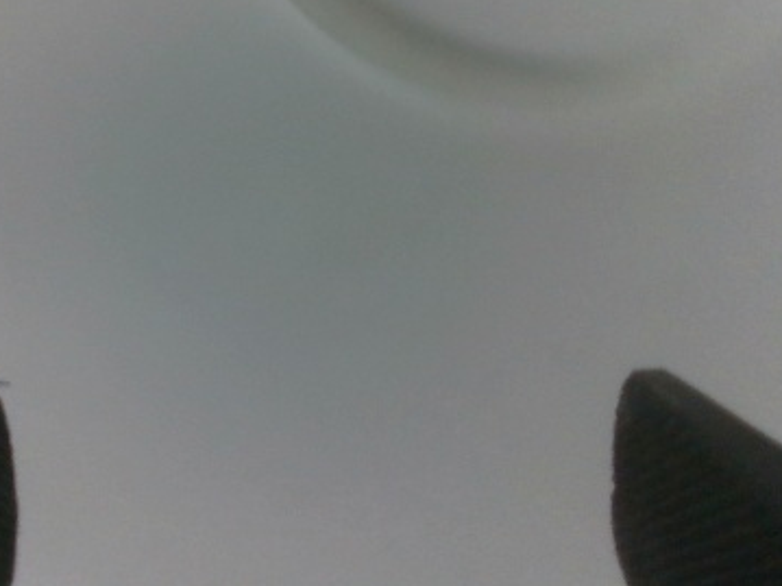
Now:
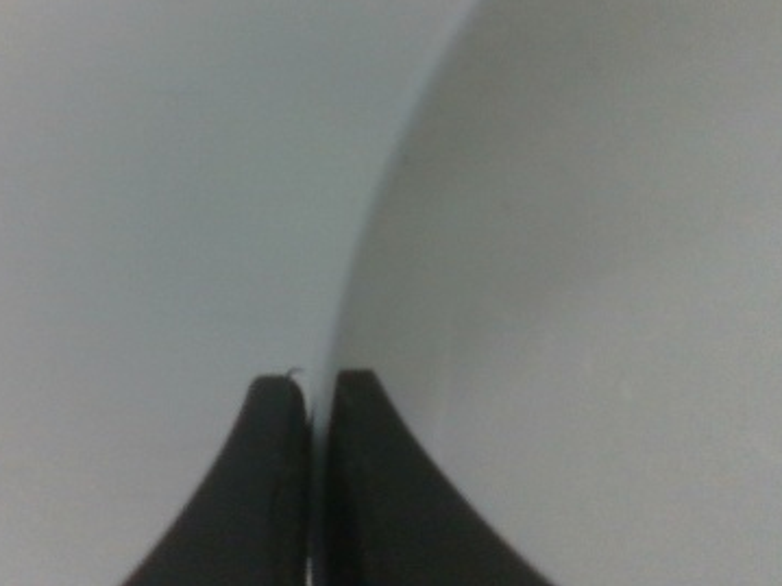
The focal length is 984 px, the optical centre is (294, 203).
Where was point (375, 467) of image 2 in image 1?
on the gripper
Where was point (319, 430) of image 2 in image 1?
on the gripper
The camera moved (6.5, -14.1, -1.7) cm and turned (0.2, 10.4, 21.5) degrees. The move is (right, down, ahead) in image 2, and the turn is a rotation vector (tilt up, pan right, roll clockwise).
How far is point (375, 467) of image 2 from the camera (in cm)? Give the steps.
Match in image 1: it moves with the camera, so can't triangulate
Estimated depth ~ 9.2 cm
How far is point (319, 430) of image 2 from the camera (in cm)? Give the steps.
Match in image 1: it moves with the camera, so can't triangulate
Estimated depth ~ 13.2 cm
